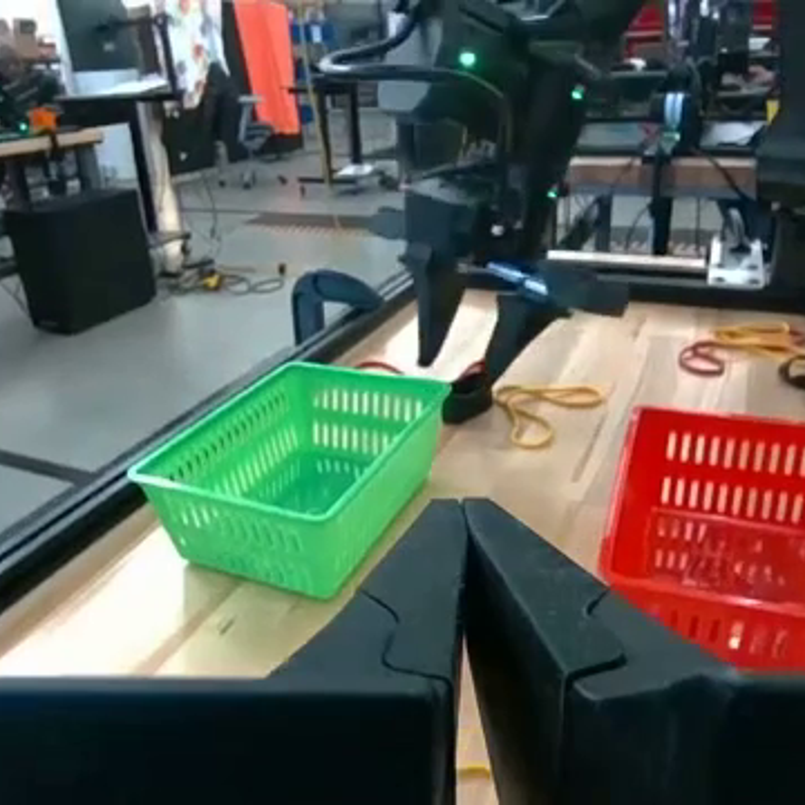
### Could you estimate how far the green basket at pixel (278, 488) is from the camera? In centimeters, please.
43.5 cm

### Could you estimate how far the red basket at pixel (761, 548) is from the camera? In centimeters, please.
35.8 cm

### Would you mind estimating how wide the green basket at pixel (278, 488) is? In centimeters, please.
16.8 cm

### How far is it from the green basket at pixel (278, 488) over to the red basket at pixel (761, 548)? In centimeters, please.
26.5 cm

